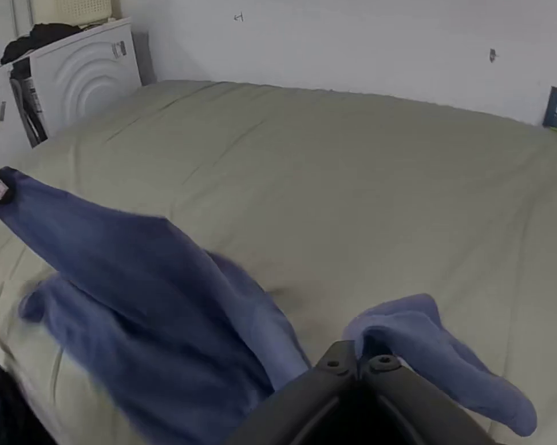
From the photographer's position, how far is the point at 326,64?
1.105m

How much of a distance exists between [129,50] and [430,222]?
158.9cm

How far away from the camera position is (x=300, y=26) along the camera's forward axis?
1.068 metres

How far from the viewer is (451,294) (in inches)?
14.36

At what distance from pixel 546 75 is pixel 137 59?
1.949 meters

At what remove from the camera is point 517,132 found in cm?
69.1

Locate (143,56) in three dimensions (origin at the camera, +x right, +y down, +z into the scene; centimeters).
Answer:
(-79.2, -88.3, 157.9)

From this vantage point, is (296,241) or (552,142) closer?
(296,241)

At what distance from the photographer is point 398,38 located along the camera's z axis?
0.916m

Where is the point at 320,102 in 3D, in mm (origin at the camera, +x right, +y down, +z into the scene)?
(121, -370, 954)

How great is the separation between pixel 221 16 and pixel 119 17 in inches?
30.26

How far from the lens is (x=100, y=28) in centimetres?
119.5

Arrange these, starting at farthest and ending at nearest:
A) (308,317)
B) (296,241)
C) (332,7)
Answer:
1. (332,7)
2. (296,241)
3. (308,317)

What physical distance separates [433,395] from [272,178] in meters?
0.577

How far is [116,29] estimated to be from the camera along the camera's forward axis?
126.8 centimetres

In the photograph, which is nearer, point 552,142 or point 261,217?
point 261,217

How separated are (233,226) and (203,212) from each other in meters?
0.075

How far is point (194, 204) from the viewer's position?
596 millimetres

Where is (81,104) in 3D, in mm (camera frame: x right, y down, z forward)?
(-910, -497, 1254)

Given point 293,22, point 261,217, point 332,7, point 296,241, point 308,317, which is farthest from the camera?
point 293,22

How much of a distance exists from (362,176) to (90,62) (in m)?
1.350

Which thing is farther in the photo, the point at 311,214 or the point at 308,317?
the point at 311,214

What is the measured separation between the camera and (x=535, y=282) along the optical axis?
34.1 centimetres
